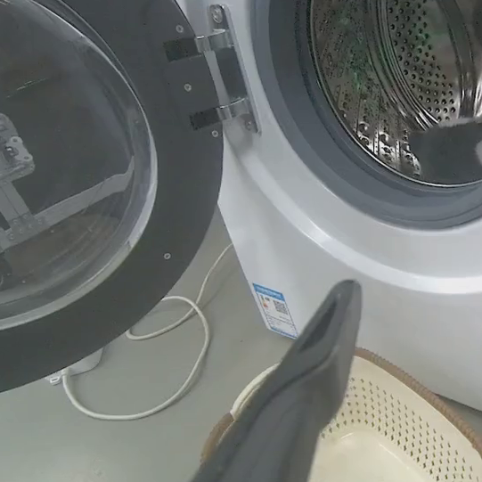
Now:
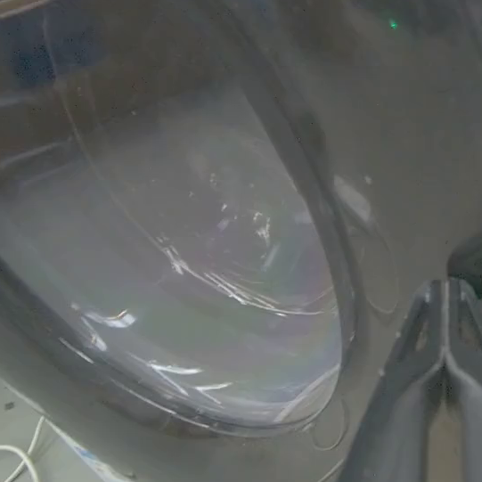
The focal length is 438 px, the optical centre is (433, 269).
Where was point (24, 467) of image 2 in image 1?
[194, 312]
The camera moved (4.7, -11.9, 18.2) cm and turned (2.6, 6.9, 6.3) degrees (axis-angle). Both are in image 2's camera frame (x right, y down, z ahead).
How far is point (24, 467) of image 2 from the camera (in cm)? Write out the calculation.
Match in image 1: (194, 312)
Lens distortion: too large to triangulate
Depth by eye ≈ 64.8 cm
